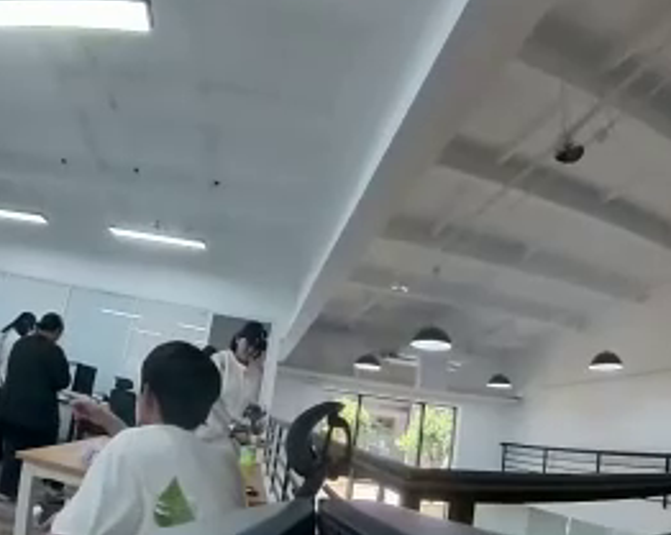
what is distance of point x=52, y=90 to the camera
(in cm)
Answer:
About 320.8 cm.
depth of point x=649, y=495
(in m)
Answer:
Its depth is about 0.962 m.
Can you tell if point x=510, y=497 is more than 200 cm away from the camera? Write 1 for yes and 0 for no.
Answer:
0
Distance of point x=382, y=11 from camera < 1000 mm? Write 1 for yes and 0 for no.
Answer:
0
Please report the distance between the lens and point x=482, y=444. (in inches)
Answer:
265.4 in from the camera.
